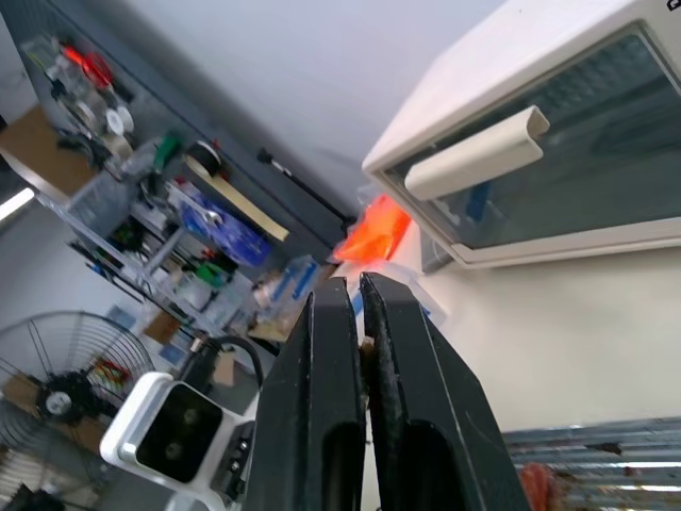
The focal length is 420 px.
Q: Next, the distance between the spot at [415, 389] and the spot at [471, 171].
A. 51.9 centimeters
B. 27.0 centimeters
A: B.
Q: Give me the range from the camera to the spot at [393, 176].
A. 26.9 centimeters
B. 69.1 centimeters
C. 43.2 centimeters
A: C.
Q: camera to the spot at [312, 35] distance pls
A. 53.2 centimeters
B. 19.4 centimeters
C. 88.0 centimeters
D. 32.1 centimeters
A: C.
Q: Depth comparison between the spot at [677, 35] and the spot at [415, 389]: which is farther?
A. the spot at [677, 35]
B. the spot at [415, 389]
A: A.
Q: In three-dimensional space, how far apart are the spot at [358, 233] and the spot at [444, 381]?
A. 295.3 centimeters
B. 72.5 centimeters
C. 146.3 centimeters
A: B.
